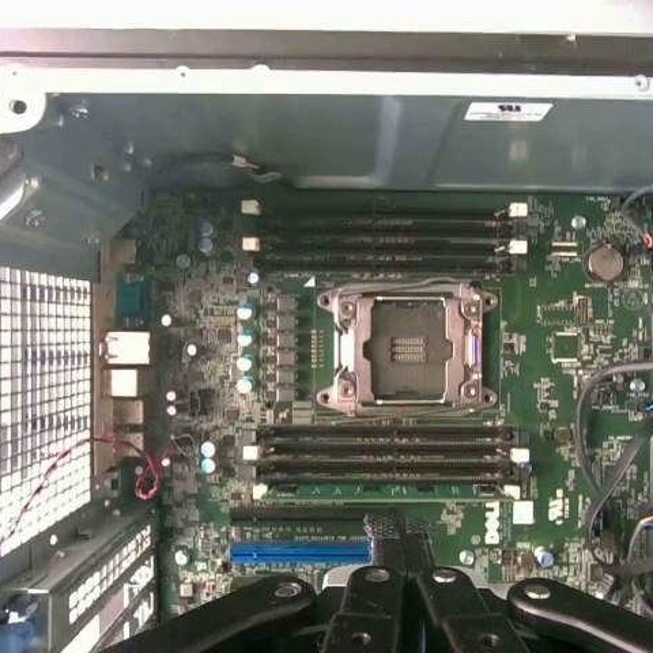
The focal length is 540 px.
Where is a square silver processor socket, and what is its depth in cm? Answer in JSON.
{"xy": [408, 339], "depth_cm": 31.2}
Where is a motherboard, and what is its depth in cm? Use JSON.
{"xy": [372, 357], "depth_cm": 31.1}
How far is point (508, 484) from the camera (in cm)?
30.8
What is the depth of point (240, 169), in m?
0.278
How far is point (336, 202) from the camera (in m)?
0.313
